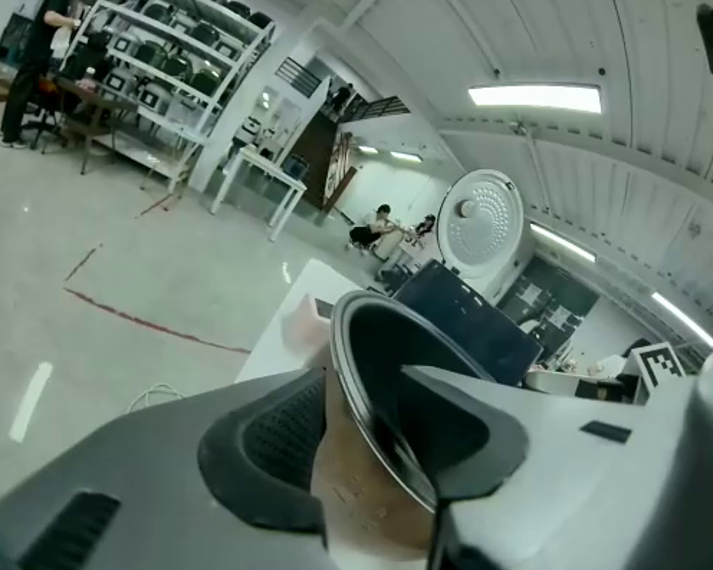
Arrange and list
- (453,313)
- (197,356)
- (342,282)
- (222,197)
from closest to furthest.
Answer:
(453,313), (342,282), (197,356), (222,197)

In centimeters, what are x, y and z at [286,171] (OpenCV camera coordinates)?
(-77.0, -122.5, 211.5)

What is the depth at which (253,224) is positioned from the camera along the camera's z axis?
8.068 ft

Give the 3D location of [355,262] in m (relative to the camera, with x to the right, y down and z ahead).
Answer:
(-0.013, -0.389, 3.659)

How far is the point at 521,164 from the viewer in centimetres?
233.3

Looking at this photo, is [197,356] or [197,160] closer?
[197,356]

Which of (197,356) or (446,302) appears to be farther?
(197,356)

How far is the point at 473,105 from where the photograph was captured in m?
1.97

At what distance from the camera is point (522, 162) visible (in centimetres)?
229.4

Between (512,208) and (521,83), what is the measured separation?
63.75 inches

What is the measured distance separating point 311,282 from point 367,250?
10.576ft

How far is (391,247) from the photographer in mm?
4015

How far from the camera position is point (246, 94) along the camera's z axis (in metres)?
1.78

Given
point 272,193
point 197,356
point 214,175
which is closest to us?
point 197,356

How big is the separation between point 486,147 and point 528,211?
1.51m

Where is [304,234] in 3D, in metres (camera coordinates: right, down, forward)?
(-0.814, -0.769, 3.239)

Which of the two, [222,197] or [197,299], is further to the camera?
[222,197]

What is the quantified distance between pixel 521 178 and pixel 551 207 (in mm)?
735

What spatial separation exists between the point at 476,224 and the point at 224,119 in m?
2.84

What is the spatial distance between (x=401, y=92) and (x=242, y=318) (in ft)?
10.92

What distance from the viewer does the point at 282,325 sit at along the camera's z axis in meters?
0.33

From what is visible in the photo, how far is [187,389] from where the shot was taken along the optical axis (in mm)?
720

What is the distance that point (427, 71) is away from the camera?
1876mm
